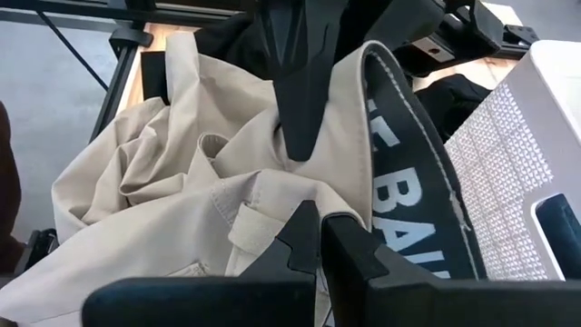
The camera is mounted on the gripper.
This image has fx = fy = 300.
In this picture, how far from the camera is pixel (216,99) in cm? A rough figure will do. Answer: Around 32 centimetres.
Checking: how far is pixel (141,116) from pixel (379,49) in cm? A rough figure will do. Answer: Around 32 centimetres.
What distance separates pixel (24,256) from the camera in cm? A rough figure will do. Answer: Around 26 centimetres.
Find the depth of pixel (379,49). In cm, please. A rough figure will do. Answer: Around 11 centimetres.
